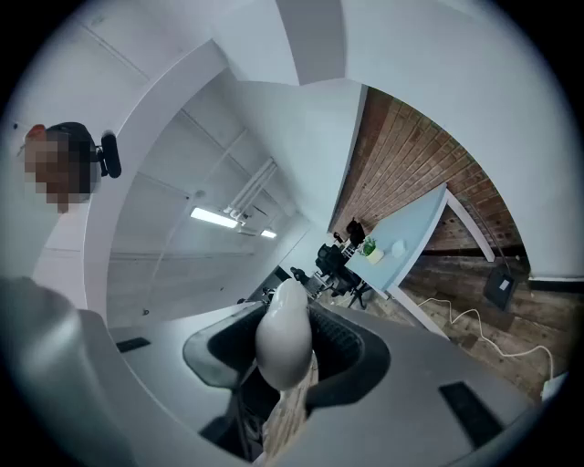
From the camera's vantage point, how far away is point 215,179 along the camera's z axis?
2.16 m

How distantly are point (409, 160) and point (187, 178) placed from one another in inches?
103.97

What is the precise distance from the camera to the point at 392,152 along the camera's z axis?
0.76 metres

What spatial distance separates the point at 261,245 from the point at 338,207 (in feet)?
13.71

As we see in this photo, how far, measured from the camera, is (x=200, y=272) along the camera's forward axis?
144.36 inches

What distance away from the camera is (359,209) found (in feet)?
6.43

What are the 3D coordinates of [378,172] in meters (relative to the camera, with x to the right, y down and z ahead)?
(0.786, -0.549, 1.045)

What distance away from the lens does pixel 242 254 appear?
5182 mm

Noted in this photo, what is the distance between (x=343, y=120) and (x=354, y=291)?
237.4 cm

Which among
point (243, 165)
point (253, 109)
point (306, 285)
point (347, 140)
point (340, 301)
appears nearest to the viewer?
point (347, 140)

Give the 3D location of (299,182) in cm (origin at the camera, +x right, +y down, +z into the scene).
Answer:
(18.8, -97.2, 249.8)

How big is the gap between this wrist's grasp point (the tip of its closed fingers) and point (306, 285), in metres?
5.21

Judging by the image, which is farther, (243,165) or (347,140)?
(243,165)

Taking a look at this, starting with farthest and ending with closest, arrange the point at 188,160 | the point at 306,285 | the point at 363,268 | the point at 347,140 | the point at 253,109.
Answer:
the point at 306,285 → the point at 188,160 → the point at 253,109 → the point at 363,268 → the point at 347,140

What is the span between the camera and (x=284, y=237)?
5.71 meters

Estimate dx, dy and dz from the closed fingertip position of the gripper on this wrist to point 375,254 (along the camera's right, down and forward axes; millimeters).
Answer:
(616, 86, 779)

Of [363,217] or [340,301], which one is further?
[340,301]

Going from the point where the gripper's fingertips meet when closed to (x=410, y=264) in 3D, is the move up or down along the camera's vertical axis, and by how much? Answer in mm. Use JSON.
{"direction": "down", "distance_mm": 102}

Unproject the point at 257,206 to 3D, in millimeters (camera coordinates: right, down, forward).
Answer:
(-870, -761, 3662)

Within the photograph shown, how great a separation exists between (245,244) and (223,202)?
259.9cm

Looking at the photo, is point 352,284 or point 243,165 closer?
point 352,284

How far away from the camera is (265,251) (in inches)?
231.92

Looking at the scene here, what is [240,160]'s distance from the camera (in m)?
2.19

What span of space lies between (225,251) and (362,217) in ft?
13.08

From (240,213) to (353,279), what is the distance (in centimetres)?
232.3

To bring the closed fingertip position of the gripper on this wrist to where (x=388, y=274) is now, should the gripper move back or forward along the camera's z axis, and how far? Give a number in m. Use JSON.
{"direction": "forward", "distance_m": 0.556}

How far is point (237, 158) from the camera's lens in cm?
210.9
